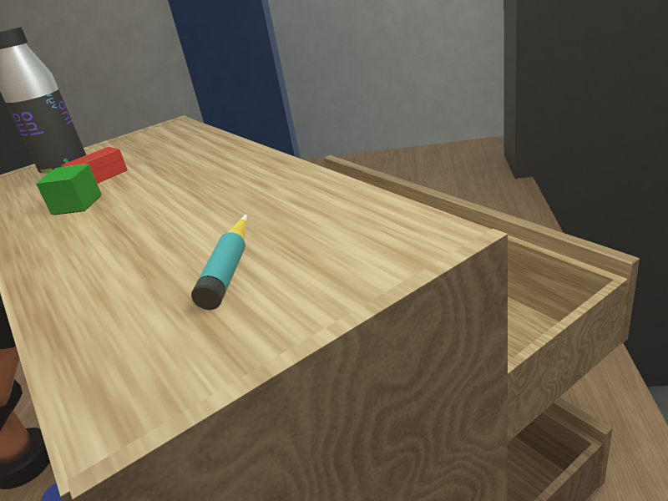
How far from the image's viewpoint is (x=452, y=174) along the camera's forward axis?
1.460 metres

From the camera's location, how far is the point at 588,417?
589 millimetres

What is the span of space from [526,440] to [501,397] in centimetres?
36.0

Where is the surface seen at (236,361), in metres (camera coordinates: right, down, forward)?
(-0.046, 0.052, 0.250)

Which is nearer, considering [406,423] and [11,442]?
[406,423]

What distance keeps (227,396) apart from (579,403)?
653 mm

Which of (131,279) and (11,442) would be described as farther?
(11,442)

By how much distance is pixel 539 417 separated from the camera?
63.4cm

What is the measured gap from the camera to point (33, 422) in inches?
34.70

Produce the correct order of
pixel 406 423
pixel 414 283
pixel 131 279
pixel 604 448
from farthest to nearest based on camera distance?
pixel 604 448, pixel 131 279, pixel 406 423, pixel 414 283

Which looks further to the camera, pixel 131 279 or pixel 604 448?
pixel 604 448

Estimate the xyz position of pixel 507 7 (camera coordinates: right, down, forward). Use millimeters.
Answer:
(415, -582, 1270)

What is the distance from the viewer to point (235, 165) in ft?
1.597

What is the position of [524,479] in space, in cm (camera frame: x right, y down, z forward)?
(22.9, 27.5, 63.7)

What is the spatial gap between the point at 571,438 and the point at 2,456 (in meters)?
0.763

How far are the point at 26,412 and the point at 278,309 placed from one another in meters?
0.835

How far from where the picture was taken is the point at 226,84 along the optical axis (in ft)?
8.365

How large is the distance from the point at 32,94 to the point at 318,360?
397 mm

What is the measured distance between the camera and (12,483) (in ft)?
2.497

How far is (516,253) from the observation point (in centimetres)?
55.8

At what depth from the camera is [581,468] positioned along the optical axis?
1.848 ft

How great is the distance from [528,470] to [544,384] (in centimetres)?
26.4

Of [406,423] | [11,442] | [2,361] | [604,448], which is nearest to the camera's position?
[406,423]
